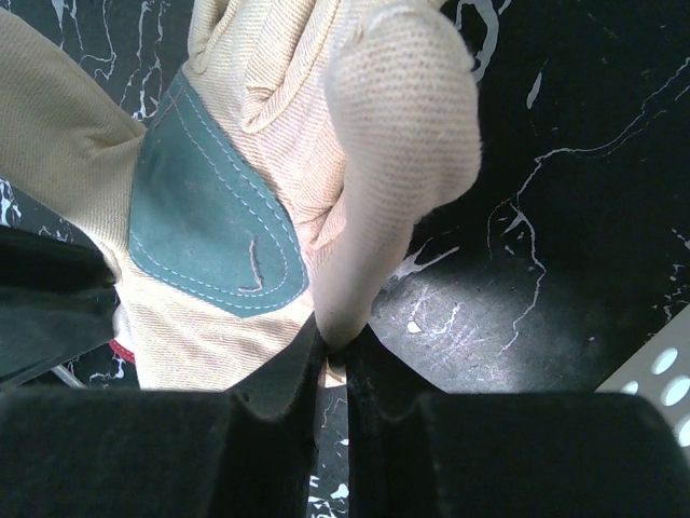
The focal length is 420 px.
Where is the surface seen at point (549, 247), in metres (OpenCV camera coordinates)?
(0.069, -0.005, 0.143)

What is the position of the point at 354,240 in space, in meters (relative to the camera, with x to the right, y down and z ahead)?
(0.002, -0.006, 0.100)

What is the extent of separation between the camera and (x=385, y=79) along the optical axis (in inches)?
2.89

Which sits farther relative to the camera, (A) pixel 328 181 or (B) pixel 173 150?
(B) pixel 173 150

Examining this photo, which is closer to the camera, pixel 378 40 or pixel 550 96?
pixel 378 40

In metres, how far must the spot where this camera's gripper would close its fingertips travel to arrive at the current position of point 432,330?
0.044

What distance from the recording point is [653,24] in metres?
0.113

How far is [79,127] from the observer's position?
5.47 inches

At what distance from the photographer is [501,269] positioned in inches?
5.95

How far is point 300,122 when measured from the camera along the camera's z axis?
113mm

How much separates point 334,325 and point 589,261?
0.088 meters

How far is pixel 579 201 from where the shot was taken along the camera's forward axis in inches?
5.29

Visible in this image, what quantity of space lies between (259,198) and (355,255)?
0.040 meters

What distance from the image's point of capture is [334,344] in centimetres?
12.4

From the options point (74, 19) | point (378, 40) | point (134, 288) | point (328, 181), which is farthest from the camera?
point (74, 19)

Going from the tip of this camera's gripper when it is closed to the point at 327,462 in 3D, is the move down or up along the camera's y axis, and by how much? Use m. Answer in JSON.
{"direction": "down", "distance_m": 0.084}

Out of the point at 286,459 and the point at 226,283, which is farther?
the point at 226,283

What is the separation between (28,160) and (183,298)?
0.065 m

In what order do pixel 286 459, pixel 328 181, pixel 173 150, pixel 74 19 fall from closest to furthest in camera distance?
1. pixel 286 459
2. pixel 328 181
3. pixel 173 150
4. pixel 74 19

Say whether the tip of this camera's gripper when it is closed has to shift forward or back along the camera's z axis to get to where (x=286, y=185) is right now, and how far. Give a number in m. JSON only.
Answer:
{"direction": "back", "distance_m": 0.027}

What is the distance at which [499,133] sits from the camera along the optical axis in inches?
5.40

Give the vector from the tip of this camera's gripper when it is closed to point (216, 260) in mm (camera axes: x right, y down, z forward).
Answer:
(-41, -21, -8)

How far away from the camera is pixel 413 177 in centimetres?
8.1

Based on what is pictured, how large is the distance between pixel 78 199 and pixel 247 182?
0.063m

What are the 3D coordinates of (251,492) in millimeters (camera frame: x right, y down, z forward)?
(-8, 20, 37)

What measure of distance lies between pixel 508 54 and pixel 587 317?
0.091 meters

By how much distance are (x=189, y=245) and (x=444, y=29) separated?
0.340 feet
